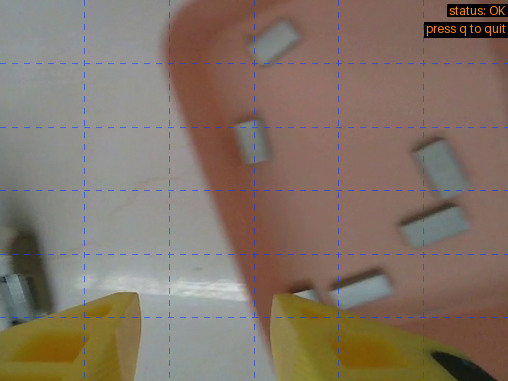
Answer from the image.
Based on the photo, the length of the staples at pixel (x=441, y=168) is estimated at 0.03 m.
